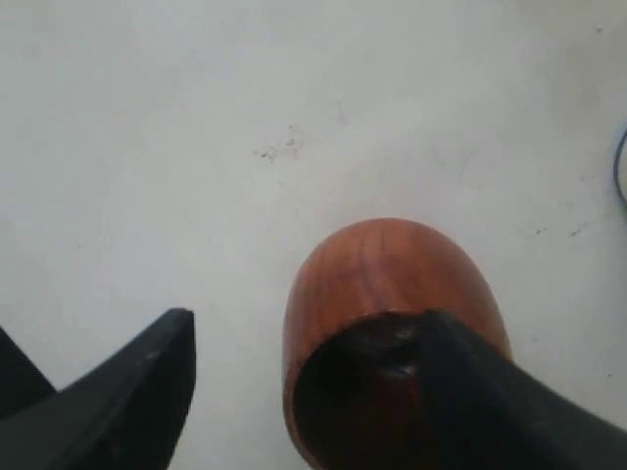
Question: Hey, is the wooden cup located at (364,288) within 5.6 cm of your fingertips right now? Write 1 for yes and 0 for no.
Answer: 1

